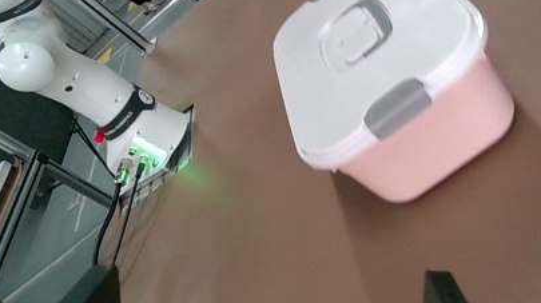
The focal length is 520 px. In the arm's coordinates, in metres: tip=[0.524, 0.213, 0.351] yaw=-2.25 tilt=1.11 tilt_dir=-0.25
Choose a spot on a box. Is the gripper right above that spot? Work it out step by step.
Box: at (397, 98)
Where the gripper would land: below the image
Offset right in the image ≈ -0.048 m
Offset up in the image ≈ 0.290 m
Image right, in the arm's axes = (cos(yaw), sin(yaw)) = (cos(-2.25), sin(-2.25)) = (-0.628, -0.778)
Image up, in the arm's axes = (-sin(yaw), cos(yaw)) = (0.778, -0.628)
Move = offset right * image right + offset up * image up = -0.048 * (-0.628, -0.778) + 0.290 * (0.778, -0.628) = (0.256, -0.145) m
Goal = tip + move = (0.524, 0.213) + (0.256, -0.145) = (0.780, 0.068) m
Length of the move = sqrt(0.256^2 + (-0.145)^2) = 0.294 m
Lined up (within 0.02 m)? 0.294 >= 0.02, so no
